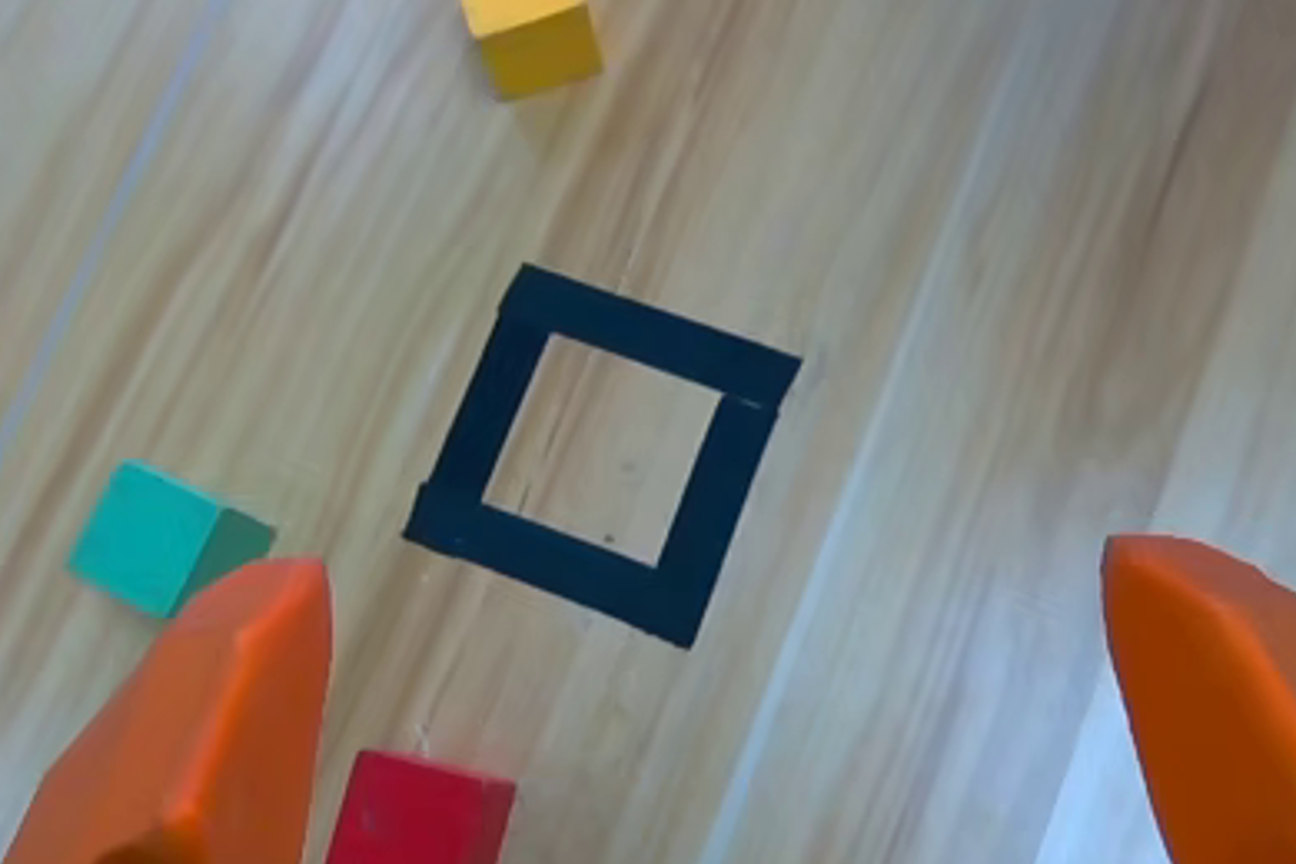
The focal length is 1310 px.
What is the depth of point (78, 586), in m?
0.448
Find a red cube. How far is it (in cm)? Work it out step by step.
Location: (417, 842)
Edges: (341, 814), (495, 854)
Size in the image = √((495 - 341)² + (854 - 814)²) = 159 px
True size ≈ 4.7 cm
Depth = focal length · true size / size in the image = 1310 · 4.7 / 159 = 38.7 cm
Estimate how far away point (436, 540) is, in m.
0.432
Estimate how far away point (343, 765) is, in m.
0.421
